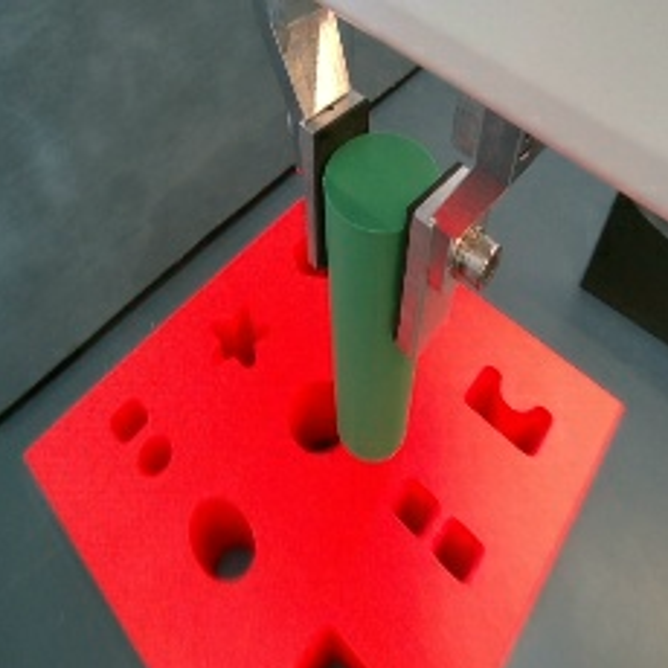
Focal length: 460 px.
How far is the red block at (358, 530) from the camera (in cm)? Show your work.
True size ≈ 24.1 cm
Edges: (91, 393), (528, 618)
Apparent size = sqrt((528 - 91)^2 + (618 - 393)^2) = 492 px
Depth = focal length * true size / apparent size = 460 * 24.1 / 492 = 22.5 cm
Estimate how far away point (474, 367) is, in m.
0.258
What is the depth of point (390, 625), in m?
0.196
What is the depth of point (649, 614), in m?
0.245
